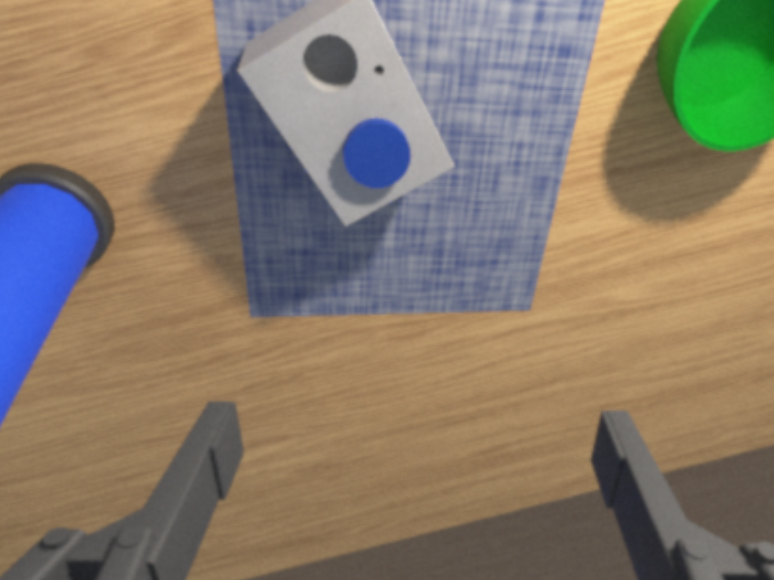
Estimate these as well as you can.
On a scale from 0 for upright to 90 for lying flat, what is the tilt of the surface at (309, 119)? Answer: Approx. 90°.
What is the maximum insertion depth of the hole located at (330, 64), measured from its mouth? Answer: Approx. 2.7 cm.
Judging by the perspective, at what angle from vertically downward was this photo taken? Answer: Approx. 35°.
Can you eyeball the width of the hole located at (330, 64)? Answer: Approx. 3.5 cm.
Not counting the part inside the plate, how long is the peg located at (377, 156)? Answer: Approx. 1.0 cm.
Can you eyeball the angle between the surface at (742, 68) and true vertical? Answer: Approx. 90°.
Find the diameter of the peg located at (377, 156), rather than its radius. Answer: Approx. 4.7 cm.
